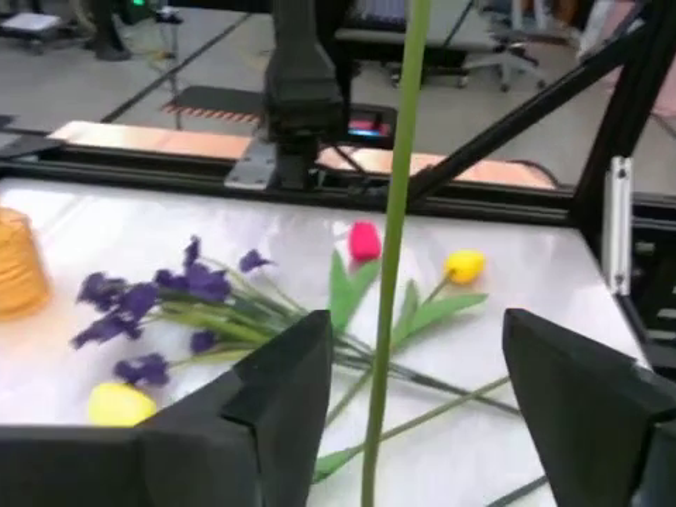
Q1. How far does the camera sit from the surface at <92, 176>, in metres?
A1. 0.593 m.

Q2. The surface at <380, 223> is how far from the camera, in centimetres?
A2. Roughly 54.8 cm from the viewpoint.

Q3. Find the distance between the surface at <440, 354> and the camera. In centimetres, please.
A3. I'd say 38.9 cm.

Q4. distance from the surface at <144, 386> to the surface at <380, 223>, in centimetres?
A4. They're about 30.8 cm apart.

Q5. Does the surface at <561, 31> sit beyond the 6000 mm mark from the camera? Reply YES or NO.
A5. NO

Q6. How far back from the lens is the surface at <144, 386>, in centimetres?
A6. 36.1 cm from the camera.

